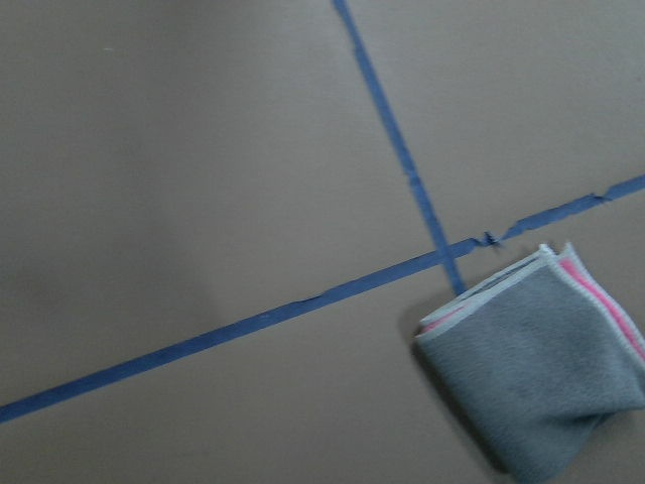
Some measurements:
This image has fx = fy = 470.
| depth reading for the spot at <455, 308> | 33.4 cm |
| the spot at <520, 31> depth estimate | 37.0 cm |
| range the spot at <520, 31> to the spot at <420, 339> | 25.4 cm |
